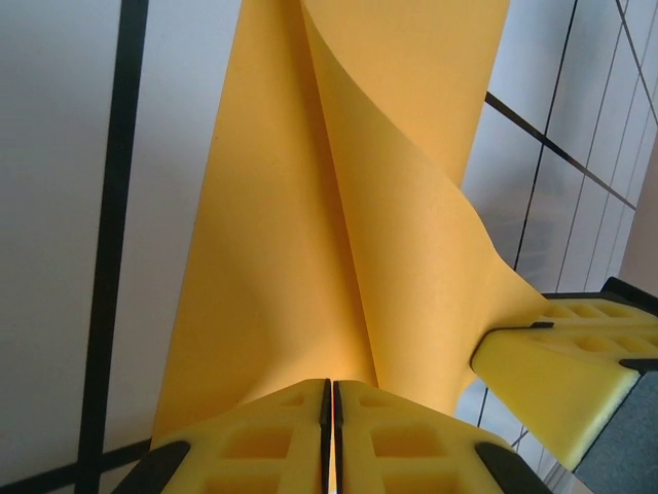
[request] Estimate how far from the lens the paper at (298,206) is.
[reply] 0.094 m.
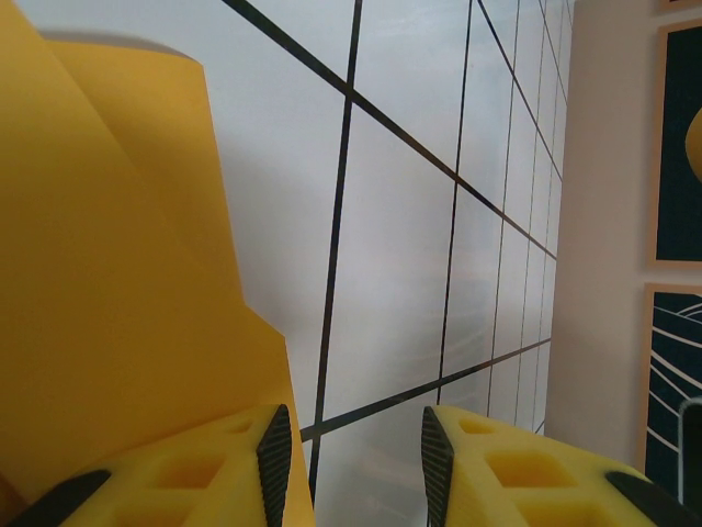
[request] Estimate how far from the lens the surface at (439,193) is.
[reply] 0.195 m.
